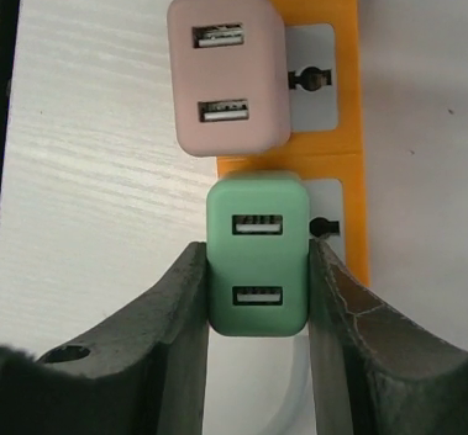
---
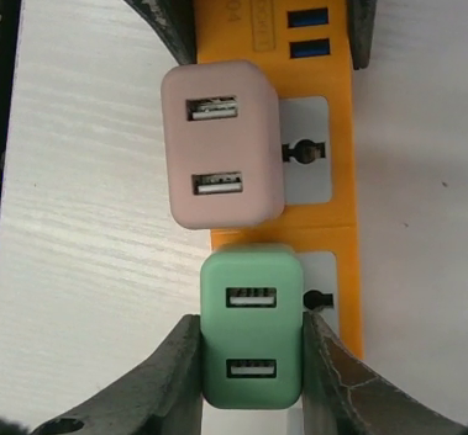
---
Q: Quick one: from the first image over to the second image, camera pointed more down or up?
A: Up
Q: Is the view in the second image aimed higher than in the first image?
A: Yes
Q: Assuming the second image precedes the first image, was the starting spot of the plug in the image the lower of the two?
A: Yes
